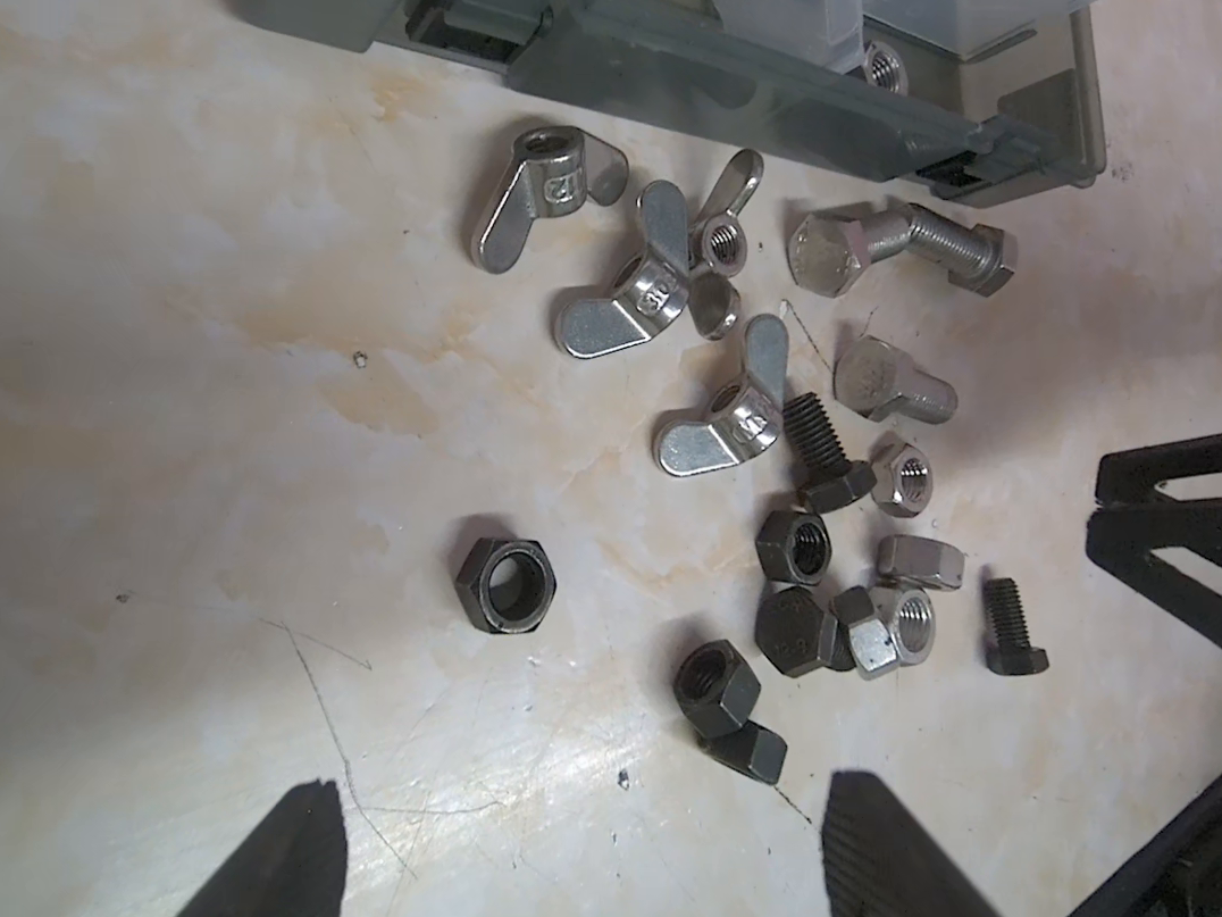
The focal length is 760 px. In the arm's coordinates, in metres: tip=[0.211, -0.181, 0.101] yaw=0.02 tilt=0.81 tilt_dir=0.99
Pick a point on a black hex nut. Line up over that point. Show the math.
Black hex nut: at (797, 628)
Where the gripper would land: (369, 705)
Gap right in the image ≈ 0.119 m
Gap up in the image ≈ 0.011 m
Image right, in the arm's axes = (cos(yaw), sin(yaw)) = (cos(0.02), sin(0.02)) = (1.000, 0.020)
Image up, in the arm's axes = (-sin(yaw), cos(yaw)) = (-0.020, 1.000)
Move = gap right × image right + gap up × image up = 0.119 × (1.000, 0.020) + 0.011 × (-0.020, 1.000) = (0.119, 0.013) m
Target = tip + move = (0.211, -0.181) + (0.119, 0.013) = (0.330, -0.168) m
Length of the move = √(0.119² + 0.013²) = 0.120 m
Lined up before the move (within 0.02 m)? 0.120 ≥ 0.02, so no
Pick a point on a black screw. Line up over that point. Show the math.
Black screw: at (1017, 657)
Where the gripper would land: (369, 705)
Gap right in the image ≈ 0.237 m
Gap up in the image ≈ -0.006 m (as if seen from straight overhead; perspective puts the point's pixel above the landing spot)
Image right, in the arm's axes = (cos(yaw), sin(yaw)) = (cos(0.02), sin(0.02)) = (1.000, 0.020)
Image up, in the arm's axes = (-sin(yaw), cos(yaw)) = (-0.020, 1.000)
Move = gap right × image right + gap up × image up = 0.237 × (1.000, 0.020) + (-0.006) × (-0.020, 1.000) = (0.237, -0.001) m
Target = tip + move = (0.211, -0.181) + (0.237, -0.001) = (0.448, -0.182) m
Length of the move = √(0.237² + (-0.001)²) = 0.237 m
Lined up before the move (within 0.02 m)? 0.237 ≥ 0.02, so no
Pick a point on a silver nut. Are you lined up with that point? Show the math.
Silver nut: at (903, 467)
Where the gripper would land: (369, 705)
Gap right in the image ≈ 0.179 m
Gap up in the image ≈ 0.057 m
Image right, in the arm's axes = (cos(yaw), sin(yaw)) = (cos(0.02), sin(0.02)) = (1.000, 0.020)
Image up, in the arm's axes = (-sin(yaw), cos(yaw)) = (-0.020, 1.000)
Move = gap right × image right + gap up × image up = 0.179 × (1.000, 0.020) + 0.057 × (-0.020, 1.000) = (0.178, 0.061) m
Target = tip + move = (0.211, -0.181) + (0.178, 0.061) = (0.389, -0.120) m
Length of the move = √(0.178² + 0.061²) = 0.188 m
Lined up (within 0.02 m)? 0.188 ≥ 0.02, so no
